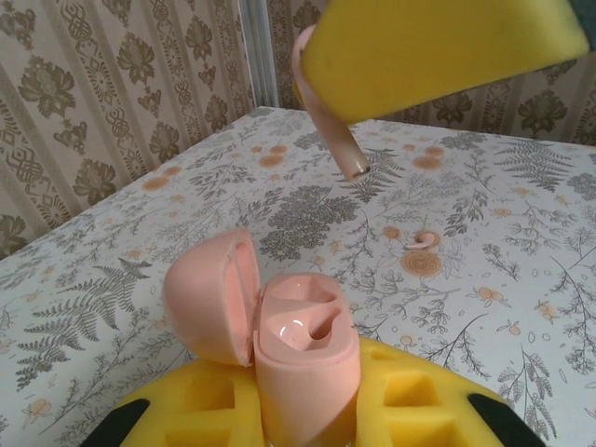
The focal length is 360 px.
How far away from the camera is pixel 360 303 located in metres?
0.336

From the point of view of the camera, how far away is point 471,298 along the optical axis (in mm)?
328

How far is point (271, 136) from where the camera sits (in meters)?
0.661

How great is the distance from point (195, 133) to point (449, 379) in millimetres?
690

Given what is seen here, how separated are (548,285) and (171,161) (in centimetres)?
55.5

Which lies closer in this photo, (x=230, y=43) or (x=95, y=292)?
(x=95, y=292)

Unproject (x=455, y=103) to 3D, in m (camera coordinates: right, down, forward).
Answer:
(0.277, -0.215, 0.646)

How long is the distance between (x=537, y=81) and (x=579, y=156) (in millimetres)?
146

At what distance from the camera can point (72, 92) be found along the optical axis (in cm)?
47.7

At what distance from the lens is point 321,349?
0.064 m

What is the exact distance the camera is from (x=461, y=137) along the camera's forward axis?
59.0 centimetres

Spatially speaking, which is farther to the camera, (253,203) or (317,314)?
(253,203)

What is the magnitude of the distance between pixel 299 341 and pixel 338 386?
0.014 meters

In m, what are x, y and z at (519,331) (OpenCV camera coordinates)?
(0.180, 0.088, 0.296)

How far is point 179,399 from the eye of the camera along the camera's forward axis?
64 millimetres

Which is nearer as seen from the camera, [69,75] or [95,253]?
[95,253]

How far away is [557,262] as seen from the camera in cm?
35.3

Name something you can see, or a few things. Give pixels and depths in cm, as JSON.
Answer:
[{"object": "pink case", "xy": [303, 358], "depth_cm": 6.1}, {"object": "counter", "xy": [531, 279], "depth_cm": 33.9}]
